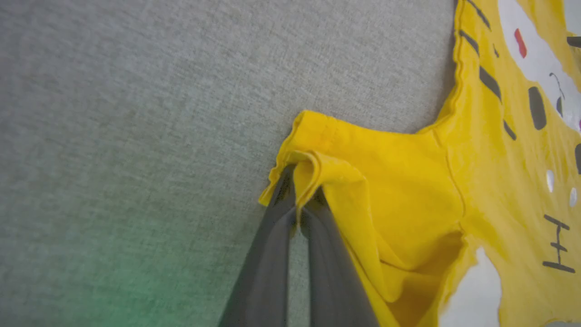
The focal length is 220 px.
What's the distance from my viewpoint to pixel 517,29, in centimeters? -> 15.6 centimeters.
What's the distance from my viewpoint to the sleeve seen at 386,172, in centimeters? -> 10.9 centimeters.
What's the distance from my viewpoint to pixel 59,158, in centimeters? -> 6.5 centimeters.
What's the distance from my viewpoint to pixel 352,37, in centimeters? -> 9.9 centimeters.
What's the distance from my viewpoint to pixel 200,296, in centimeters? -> 8.4 centimeters.
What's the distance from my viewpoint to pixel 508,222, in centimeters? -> 14.4 centimeters.
